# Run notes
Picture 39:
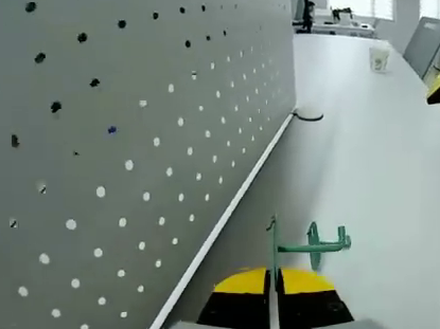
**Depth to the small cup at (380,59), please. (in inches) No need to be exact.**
21 in

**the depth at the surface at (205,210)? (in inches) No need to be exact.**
8 in

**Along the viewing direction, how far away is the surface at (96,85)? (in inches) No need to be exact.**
4 in

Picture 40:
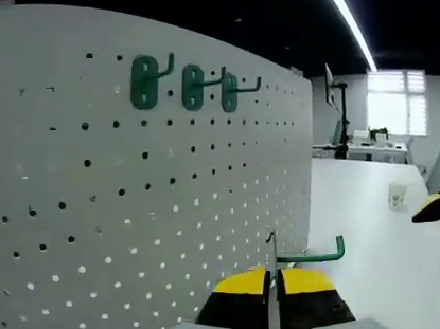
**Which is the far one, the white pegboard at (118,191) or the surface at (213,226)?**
The surface at (213,226)

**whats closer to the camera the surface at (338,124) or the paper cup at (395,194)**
The paper cup at (395,194)

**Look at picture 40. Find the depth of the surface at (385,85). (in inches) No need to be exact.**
165 in

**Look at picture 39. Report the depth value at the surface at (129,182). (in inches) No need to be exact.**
5 in

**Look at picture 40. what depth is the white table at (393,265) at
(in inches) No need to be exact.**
13 in

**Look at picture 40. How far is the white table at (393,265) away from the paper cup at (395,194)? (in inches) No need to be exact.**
15 in

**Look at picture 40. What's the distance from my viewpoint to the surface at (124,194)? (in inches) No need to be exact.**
7 in

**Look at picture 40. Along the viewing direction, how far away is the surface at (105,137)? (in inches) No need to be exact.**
6 in

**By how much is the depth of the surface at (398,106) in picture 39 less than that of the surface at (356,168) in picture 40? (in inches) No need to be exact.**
38 in

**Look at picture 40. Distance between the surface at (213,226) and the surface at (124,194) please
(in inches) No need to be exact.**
4 in

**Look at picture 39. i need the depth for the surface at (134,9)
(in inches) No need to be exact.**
4 in

